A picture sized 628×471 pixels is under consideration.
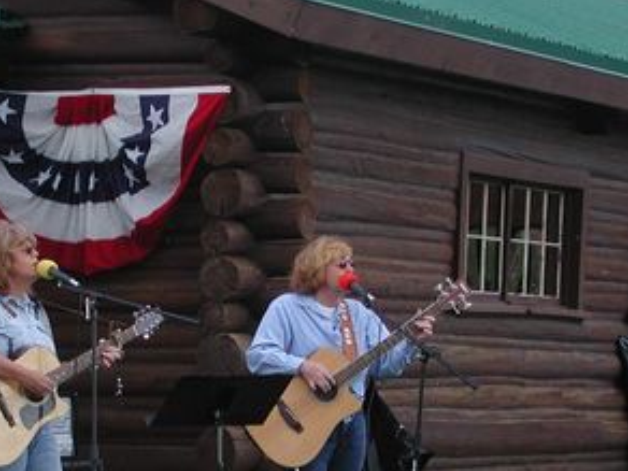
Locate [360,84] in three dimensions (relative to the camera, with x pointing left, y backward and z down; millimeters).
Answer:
(-282, -14647, -919)

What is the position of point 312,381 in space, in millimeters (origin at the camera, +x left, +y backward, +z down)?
(5, -11239, 689)

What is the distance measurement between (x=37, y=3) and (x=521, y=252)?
13.8 feet

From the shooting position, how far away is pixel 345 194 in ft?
47.5

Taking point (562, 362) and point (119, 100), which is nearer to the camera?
point (119, 100)

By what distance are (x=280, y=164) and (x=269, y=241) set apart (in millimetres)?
463

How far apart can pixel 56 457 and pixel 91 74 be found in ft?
13.0

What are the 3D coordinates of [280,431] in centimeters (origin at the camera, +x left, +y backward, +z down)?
(16, -1138, 93)

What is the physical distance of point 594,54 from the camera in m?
16.1

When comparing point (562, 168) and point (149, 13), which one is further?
point (562, 168)

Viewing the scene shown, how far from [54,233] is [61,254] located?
0.45 ft

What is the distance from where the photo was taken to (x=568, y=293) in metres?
17.3

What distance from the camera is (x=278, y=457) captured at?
11360 mm

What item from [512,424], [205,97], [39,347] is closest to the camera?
[39,347]

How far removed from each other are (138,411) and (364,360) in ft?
10.9

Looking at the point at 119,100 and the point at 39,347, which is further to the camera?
the point at 119,100

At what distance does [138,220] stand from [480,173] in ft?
9.95

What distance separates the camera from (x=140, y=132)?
539 inches

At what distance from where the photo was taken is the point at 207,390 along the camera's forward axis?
1059 centimetres

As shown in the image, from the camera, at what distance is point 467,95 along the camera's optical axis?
15814mm

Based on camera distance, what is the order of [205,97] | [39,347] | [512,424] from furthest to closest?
[512,424], [205,97], [39,347]

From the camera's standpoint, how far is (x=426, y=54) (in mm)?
14212

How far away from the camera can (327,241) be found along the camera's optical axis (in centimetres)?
1156
